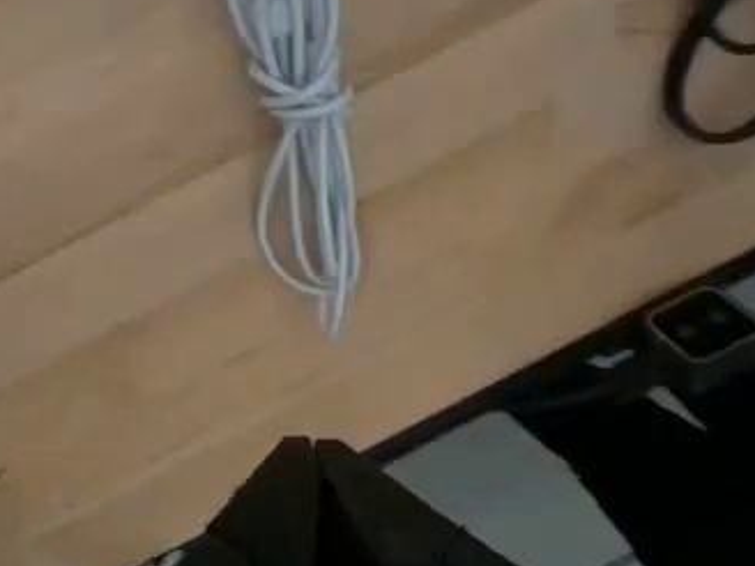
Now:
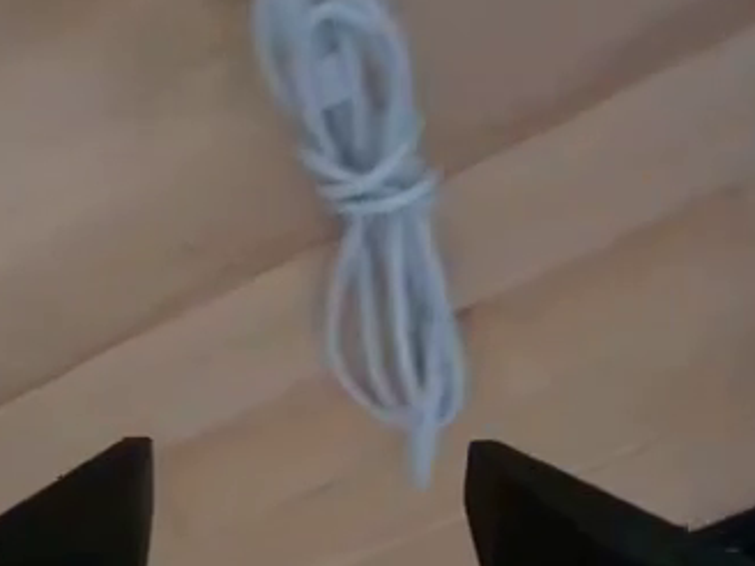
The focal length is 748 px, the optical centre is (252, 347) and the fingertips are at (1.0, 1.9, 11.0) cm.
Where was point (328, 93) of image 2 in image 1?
[276, 26]
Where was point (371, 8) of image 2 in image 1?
out of view
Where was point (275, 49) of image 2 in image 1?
out of view
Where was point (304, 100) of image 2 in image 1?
[260, 30]
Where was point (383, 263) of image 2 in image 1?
[309, 160]
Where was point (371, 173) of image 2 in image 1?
[306, 87]
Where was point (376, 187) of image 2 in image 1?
[310, 98]
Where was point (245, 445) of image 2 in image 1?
[189, 316]
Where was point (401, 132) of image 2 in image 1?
[330, 57]
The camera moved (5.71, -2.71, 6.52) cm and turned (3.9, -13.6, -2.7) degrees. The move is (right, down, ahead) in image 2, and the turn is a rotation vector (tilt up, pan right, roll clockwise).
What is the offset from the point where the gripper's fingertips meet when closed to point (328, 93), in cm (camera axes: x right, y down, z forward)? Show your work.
Match in image 1: (276, 26)
Lens distortion: small
Without the rotation = (276, 26) rotated by (-3.9, 13.6, 2.7) degrees = (470, 80)
Disparity in x = 470 - 328 = 142 px
Pixels from centre = 470 - 252 = 218 px
Depth = (focal length * move right - pixels from centre * move ahead) / disparity = (748 * 5.71 - 218 * 6.52) / 142 = (4271.08 - 1421.36) / 142 = 2849.72 / 142 = 20.1 cm
Right of the camera = (x - centre x) * depth / focal length = (328 - 252) * 20.1 / 748 = 2.0 cm
Down from the camera = (y - centre y) * depth / focal length = (93 - 347) * 20.1 / 748 = -6.8 cm
From the fingertips = (right, down, depth) - fingertips = (2.0, -6.8, 20.1) - (1.0, 1.9, 11.0) = (1.0, -8.7, 9.1) cm
Between the fingers? no
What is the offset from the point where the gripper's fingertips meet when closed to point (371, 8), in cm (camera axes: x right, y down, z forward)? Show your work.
Match in image 1: out of view, so can't triangulate
Depth ~ 19.8 cm
Right of the camera = (x - centre x) * depth / focal length = (371 - 252) * 19.8 / 748 = 3.2 cm
Down from the camera = (y - centre y) * depth / focal length = (8 - 347) * 19.8 / 748 = -9.0 cm
From the fingertips = (right, down, depth) - fingertips = (3.2, -9.0, 19.8) - (1.0, 1.9, 11.0) = (2.2, -10.9, 8.8) cm
Between the fingers? no
